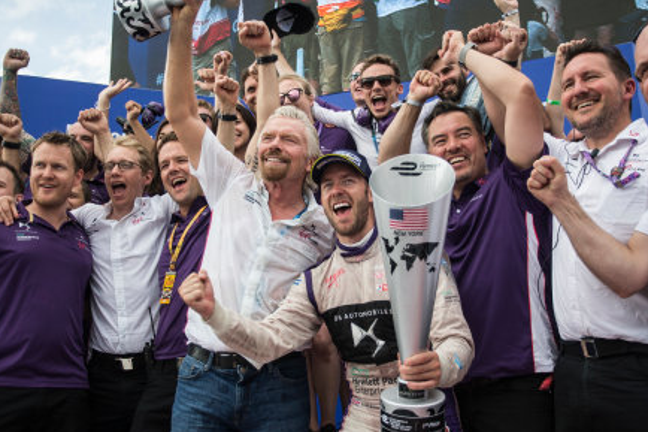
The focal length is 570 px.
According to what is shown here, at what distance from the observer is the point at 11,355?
2930mm

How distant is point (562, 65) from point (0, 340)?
11.4ft

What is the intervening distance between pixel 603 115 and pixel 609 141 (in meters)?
0.12

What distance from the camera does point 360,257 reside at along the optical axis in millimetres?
2473

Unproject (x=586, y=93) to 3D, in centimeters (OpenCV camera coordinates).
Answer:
(117, -55, 252)

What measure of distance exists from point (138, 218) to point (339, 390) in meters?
1.61

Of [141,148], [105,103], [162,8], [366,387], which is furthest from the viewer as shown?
[105,103]

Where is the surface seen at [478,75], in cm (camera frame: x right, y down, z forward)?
(73, -66, 267)

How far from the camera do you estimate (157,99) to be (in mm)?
8172

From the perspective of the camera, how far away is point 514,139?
2.49m

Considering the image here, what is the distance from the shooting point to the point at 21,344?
116 inches

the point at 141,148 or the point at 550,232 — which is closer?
the point at 550,232

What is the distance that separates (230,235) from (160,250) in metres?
0.83

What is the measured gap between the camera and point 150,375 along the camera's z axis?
9.95 ft

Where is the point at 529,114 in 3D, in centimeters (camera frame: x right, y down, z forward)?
(90, -44, 246)

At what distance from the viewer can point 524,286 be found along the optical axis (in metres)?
2.49

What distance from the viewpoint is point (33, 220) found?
3234 millimetres

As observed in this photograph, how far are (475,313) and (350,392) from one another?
689 mm

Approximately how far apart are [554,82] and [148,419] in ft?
10.1

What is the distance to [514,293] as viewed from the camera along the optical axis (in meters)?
2.48

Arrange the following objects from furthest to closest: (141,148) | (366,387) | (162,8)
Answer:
1. (141,148)
2. (162,8)
3. (366,387)

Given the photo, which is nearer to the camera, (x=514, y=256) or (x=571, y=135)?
(x=514, y=256)
